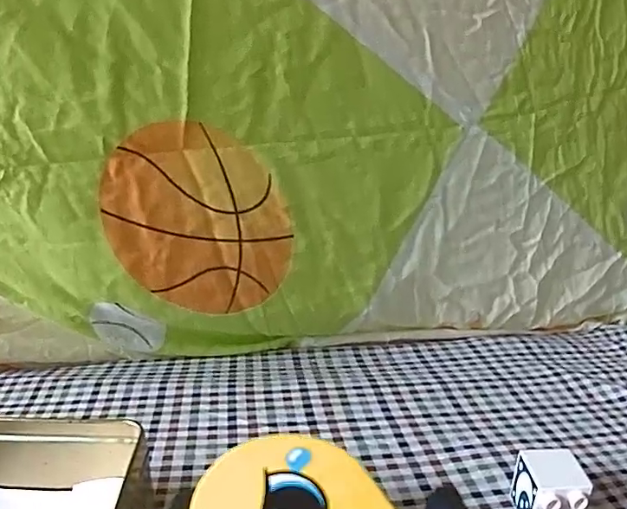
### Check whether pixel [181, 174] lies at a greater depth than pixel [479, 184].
No.

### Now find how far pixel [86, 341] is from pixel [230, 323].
Around 5.2 inches.

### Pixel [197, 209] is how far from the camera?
Around 16.2 inches.

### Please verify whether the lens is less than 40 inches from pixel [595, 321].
Yes.

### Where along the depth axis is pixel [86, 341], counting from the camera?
Around 17.1 inches.

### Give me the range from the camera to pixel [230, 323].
Around 17.4 inches.

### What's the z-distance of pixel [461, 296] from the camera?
Around 19.2 inches.

